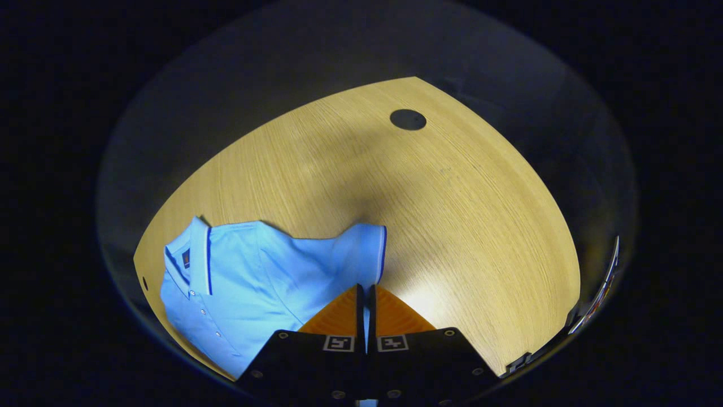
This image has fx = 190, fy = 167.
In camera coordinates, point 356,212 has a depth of 193 millimeters.
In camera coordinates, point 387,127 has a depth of 236 millimeters.
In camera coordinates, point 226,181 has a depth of 225 millimeters.
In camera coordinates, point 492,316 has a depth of 134 millimeters.
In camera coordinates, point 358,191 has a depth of 202 millimeters.
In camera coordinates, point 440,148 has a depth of 218 millimeters.
